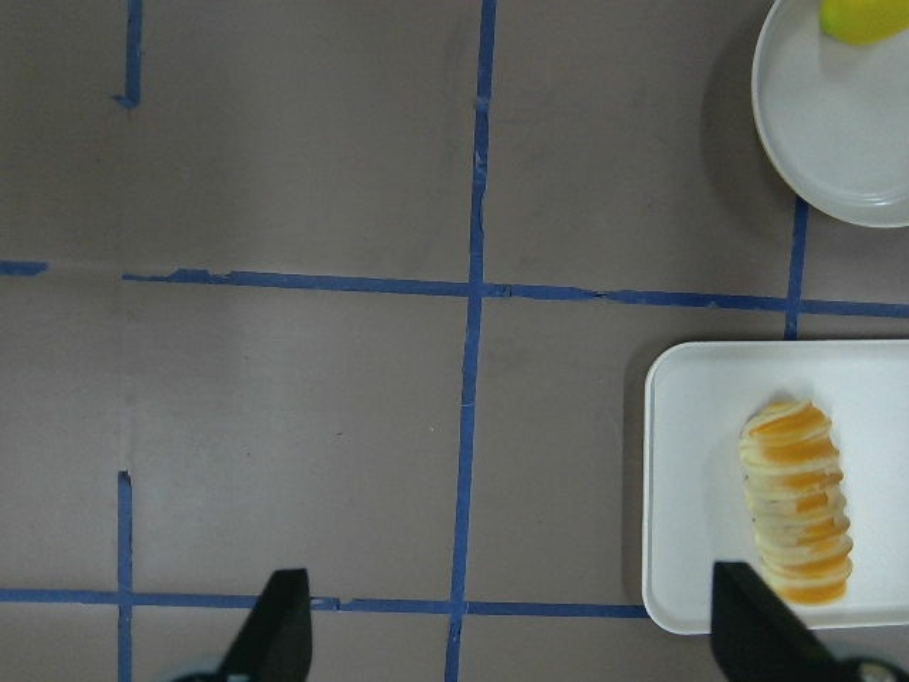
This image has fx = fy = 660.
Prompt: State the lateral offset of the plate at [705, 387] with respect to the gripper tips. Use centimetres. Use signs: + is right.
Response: 17.1

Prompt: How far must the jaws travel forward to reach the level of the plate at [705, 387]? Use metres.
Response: 0.333

